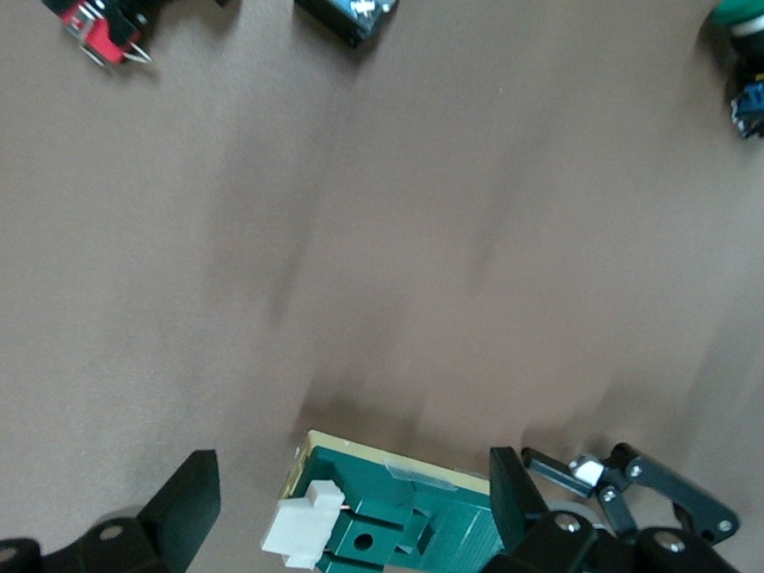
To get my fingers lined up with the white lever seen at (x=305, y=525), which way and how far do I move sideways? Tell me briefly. Close to 2.2 cm left.
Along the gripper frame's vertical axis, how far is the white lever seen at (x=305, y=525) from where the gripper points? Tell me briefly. 4.1 cm down.
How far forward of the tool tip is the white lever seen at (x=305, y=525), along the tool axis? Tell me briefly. 2.1 cm more.
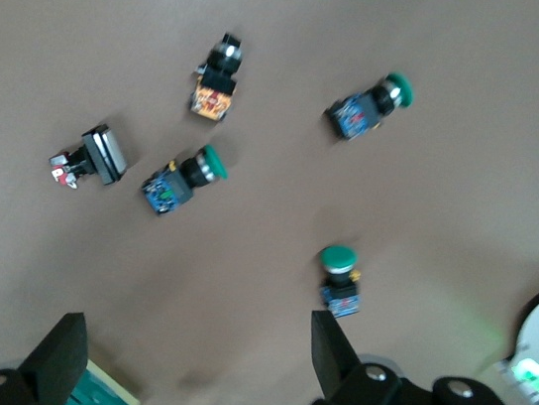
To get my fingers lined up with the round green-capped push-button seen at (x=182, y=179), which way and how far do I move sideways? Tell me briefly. Close to 2.6 cm left.
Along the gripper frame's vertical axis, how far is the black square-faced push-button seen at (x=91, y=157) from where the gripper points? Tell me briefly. 5.7 cm up.
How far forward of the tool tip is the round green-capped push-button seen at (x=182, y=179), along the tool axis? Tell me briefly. 20.3 cm more.
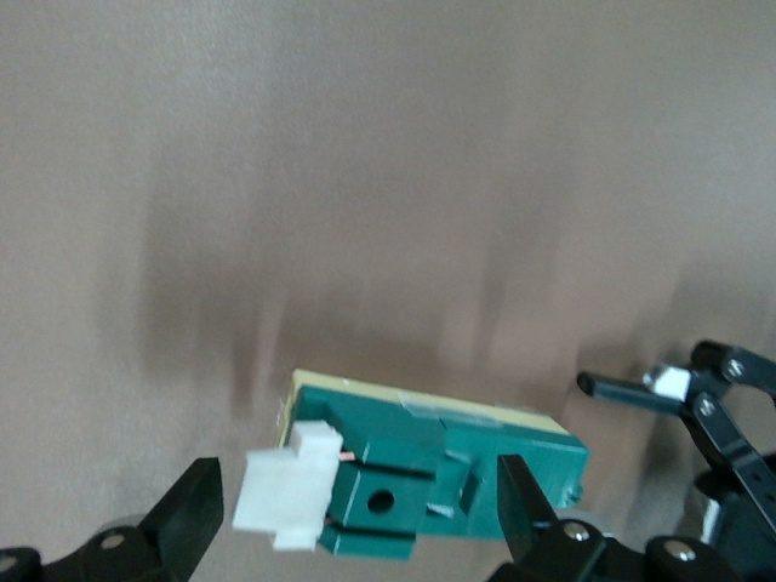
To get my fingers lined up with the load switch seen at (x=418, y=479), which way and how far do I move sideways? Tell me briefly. Close to 2.0 cm right.
